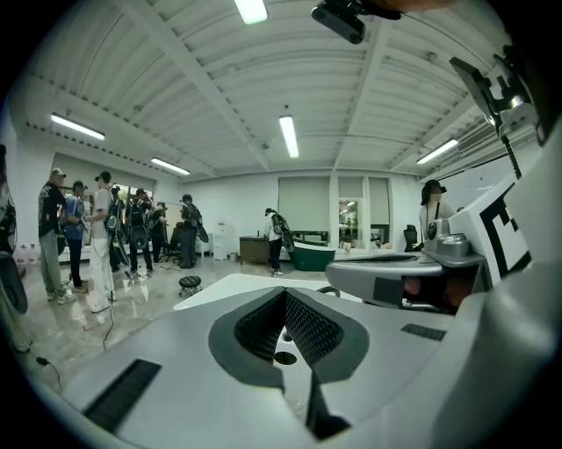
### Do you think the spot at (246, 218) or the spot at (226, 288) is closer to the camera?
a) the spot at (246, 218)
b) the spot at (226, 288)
b

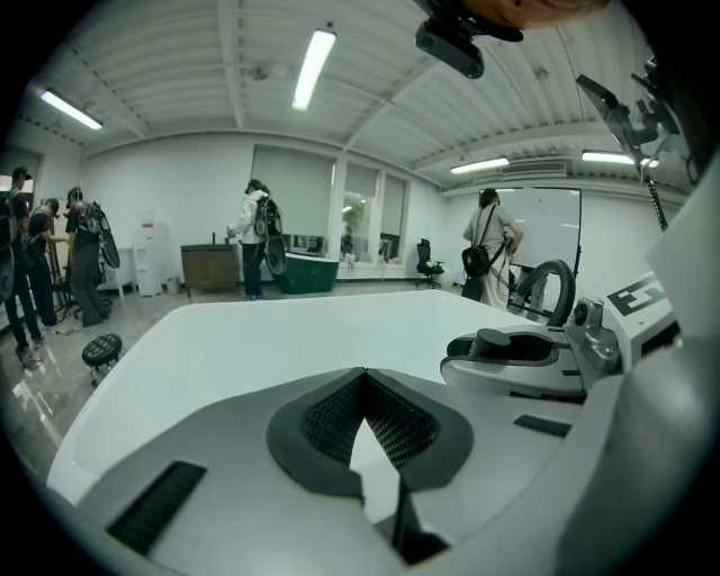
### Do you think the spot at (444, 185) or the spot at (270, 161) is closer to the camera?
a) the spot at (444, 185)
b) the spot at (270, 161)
b

